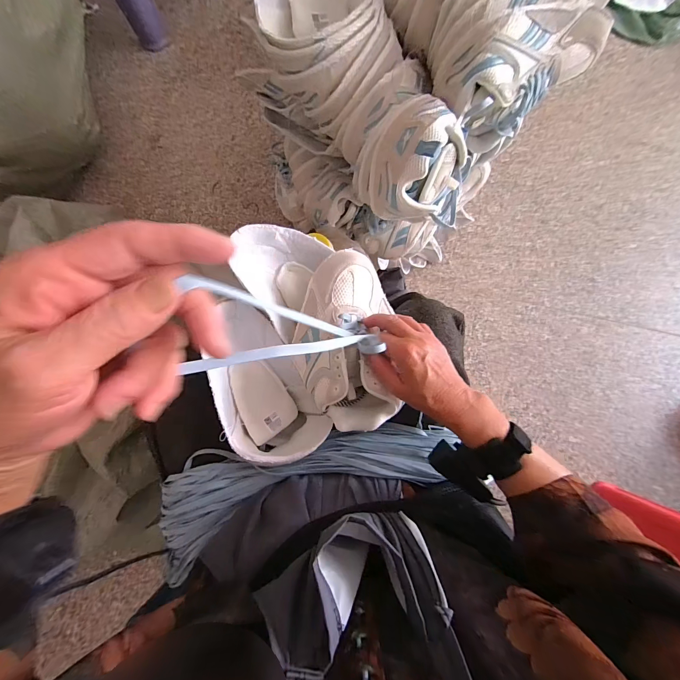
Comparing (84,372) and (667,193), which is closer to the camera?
(84,372)

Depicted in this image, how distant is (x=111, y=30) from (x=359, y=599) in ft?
5.276

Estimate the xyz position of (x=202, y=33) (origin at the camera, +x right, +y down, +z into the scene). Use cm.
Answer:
(-44.4, -99.1, 100.0)

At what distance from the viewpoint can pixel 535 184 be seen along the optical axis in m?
0.956

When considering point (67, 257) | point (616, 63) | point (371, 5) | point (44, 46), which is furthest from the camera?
point (616, 63)

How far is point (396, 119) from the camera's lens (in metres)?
0.398

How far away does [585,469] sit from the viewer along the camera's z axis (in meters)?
0.812

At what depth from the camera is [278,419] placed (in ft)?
1.478

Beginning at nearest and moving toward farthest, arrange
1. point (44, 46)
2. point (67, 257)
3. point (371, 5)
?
point (67, 257) < point (371, 5) < point (44, 46)

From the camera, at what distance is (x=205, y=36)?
3.283ft

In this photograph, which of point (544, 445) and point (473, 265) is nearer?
point (544, 445)

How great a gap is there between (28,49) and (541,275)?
137.3cm

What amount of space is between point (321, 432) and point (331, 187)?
454 millimetres

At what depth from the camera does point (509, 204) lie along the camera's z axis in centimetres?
94.2

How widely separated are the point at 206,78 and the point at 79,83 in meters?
0.357

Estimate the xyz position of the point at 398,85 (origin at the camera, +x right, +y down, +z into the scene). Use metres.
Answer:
(0.079, -0.344, 0.418)

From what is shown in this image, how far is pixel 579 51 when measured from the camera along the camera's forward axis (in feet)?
1.343

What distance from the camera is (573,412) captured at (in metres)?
0.845

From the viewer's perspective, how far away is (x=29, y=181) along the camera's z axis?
0.788 m

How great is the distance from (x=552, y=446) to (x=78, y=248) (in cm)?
100.9

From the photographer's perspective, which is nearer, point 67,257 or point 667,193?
point 67,257

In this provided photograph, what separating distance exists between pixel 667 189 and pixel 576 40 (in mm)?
889

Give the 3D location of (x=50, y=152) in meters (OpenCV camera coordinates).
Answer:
(-0.725, -0.469, 0.775)
